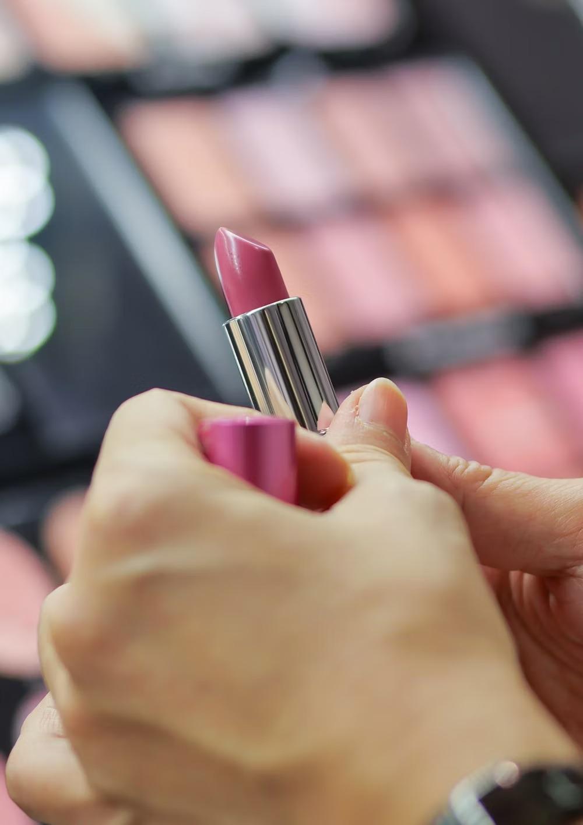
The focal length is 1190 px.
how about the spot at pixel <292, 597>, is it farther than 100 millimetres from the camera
Yep.
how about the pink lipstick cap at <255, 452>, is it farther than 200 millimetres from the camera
Yep.
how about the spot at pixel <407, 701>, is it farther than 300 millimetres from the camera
Nope.
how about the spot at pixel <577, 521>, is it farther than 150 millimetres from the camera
Yep.
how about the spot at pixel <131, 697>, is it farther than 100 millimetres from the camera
Yep.
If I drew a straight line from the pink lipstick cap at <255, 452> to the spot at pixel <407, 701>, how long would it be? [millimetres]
63 millimetres.
